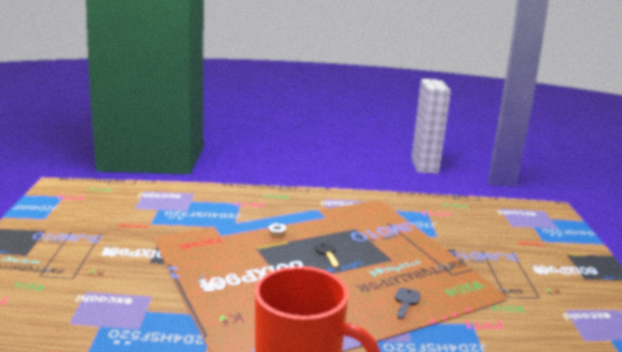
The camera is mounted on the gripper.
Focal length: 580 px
If I drew a straight line from the nut at (x=277, y=230) to the mug at (x=304, y=347), how long would it be? Reply in plain English.
Answer:
It's about 32.6 centimetres.
How far do you reckon the key at (x=406, y=300) is from pixel (x=381, y=304)? Reply in plain English.
Answer:
That's roughly 2.7 centimetres.
What's the depth to the mug at (x=304, y=347)? Reply in plain English.
Answer:
I'd estimate 39.5 centimetres.
I want to know how far the key at (x=406, y=300) is from the camera. Reply in plain English.
Answer:
Roughly 59.7 centimetres.
Can you tell if pixel (x=54, y=160) is closer to the camera than the nut at (x=277, y=230)?
Answer:
no
What's the distance from my viewpoint to pixel (x=381, y=304)? Reply in plain English.
Answer:
Looks like 59.4 centimetres.
Pixel (x=240, y=170) is how far from the camera? Reply in plain English.
Answer:
I'd estimate 260.5 centimetres.
what is distance of pixel (x=592, y=240) to the camera
Reply in plain English.
Answer:
Estimated at 76.6 centimetres.
